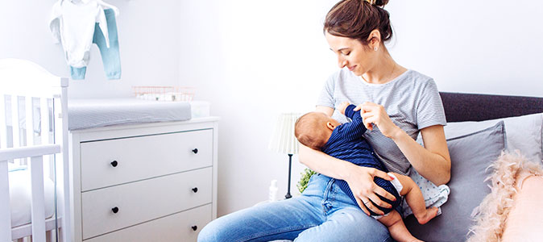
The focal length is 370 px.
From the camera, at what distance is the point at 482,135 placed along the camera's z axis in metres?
1.18

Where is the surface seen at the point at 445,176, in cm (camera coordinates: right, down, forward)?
(53, 17, 113)

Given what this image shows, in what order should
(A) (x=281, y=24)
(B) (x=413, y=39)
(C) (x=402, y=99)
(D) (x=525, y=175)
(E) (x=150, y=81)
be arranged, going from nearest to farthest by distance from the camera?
(D) (x=525, y=175), (C) (x=402, y=99), (B) (x=413, y=39), (A) (x=281, y=24), (E) (x=150, y=81)

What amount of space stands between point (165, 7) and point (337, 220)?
2.06m

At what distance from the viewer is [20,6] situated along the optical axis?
189 centimetres

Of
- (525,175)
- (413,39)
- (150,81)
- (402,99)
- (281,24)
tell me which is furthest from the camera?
(150,81)

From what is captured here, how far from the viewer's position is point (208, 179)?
2148 mm

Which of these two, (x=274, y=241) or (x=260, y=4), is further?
(x=260, y=4)

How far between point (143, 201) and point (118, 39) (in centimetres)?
106

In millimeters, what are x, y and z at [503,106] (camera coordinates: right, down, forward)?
(857, -55, 1362)

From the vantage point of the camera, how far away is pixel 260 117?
2230 mm

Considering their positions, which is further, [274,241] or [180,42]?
[180,42]

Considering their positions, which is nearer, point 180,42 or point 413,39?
point 413,39

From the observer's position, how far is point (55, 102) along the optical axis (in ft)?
4.44

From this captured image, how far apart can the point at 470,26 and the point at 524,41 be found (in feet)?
0.66

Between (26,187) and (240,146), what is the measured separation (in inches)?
49.1

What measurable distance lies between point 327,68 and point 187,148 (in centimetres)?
87

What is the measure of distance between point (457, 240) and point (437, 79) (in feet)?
2.61

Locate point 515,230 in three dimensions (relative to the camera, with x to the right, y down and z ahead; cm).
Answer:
(58, 26, 87)

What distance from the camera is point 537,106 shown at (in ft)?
4.23

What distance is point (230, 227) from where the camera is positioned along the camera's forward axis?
109 cm

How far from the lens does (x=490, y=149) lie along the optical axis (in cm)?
114

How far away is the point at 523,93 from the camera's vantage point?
4.64 feet
